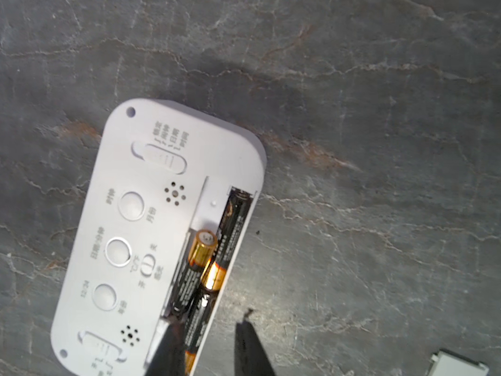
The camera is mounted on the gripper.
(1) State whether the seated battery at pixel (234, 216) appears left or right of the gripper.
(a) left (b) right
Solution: b
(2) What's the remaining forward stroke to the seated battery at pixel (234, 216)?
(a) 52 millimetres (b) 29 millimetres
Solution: a
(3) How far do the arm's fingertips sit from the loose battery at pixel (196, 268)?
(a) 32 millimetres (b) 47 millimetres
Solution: b
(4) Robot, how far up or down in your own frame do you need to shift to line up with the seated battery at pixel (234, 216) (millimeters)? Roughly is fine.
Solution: up: 7 millimetres
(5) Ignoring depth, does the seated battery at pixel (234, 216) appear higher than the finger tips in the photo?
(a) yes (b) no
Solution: a
